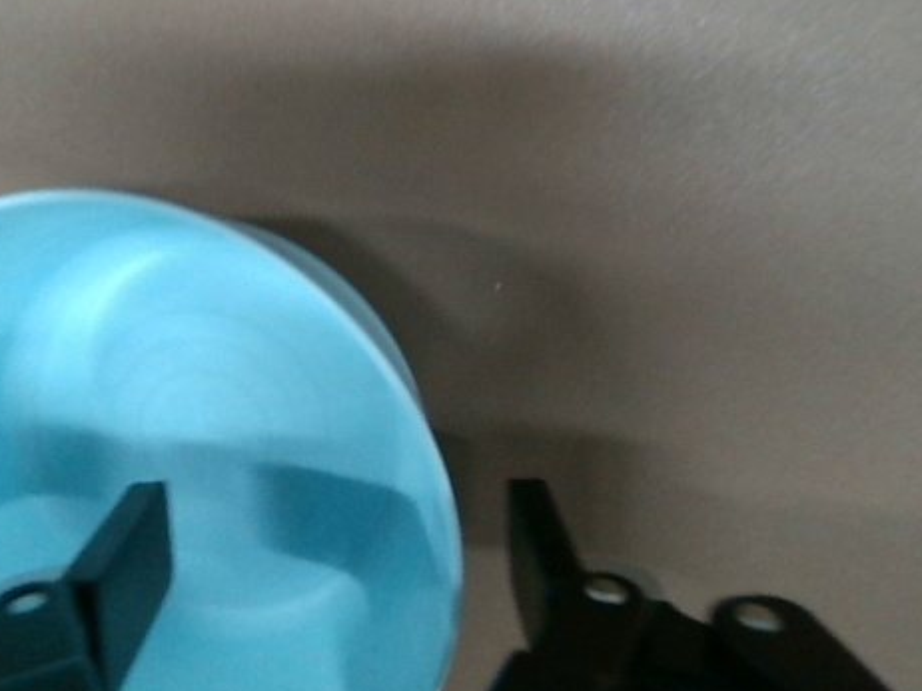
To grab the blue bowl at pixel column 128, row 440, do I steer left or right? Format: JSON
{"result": "left"}
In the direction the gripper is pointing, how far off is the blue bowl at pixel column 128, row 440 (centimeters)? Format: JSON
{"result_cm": 1.1}
